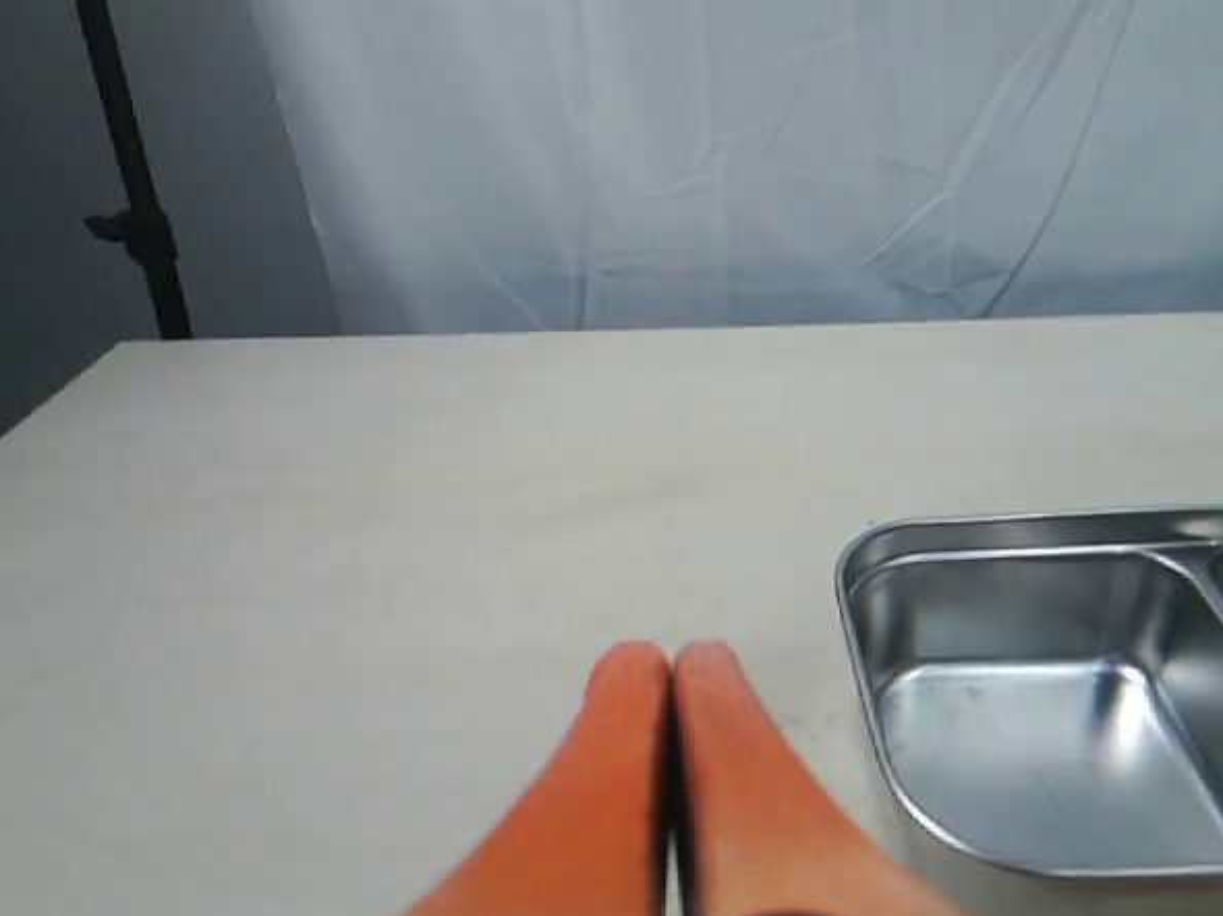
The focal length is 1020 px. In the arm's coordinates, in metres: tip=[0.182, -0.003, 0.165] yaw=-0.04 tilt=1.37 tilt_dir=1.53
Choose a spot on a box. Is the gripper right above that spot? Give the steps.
Box: pixel (869, 566)
Going straight down, the gripper lands: below the image
Gap right in the image ≈ 0.075 m
Gap up in the image ≈ 0.207 m
Image right, in the arm's axes = (cos(yaw), sin(yaw)) = (cos(-0.04), sin(-0.04)) = (0.999, -0.040)
Image up, in the arm's axes = (-sin(yaw), cos(yaw)) = (0.040, 0.999)
Move = gap right · image right + gap up · image up = 0.075 · (0.999, -0.040) + 0.207 · (0.040, 0.999) = (0.083, 0.204) m
New position = tip + move = (0.182, -0.003) + (0.083, 0.204) = (0.265, 0.201) m
Distance to move = √(0.083² + 0.204²) = 0.220 m
Lined up (within 0.02 m)? 0.220 ≥ 0.02, so no
